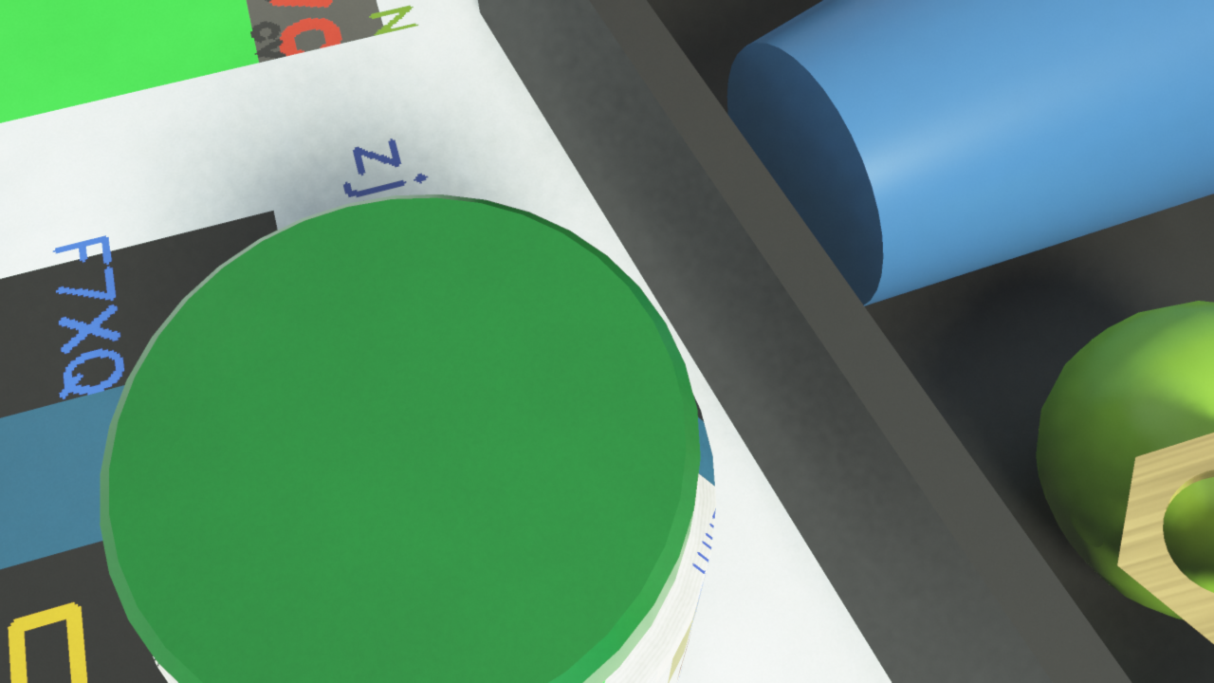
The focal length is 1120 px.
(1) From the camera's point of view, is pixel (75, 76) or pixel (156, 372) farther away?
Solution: pixel (75, 76)
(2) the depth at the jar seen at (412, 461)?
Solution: 14.5 cm
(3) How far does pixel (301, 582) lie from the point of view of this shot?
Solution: 13.8 cm
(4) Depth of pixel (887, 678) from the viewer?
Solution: 24.4 cm
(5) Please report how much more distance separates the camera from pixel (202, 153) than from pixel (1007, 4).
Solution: 8.9 cm
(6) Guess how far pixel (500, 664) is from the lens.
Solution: 13.3 cm
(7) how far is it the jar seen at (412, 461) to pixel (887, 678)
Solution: 14.4 cm
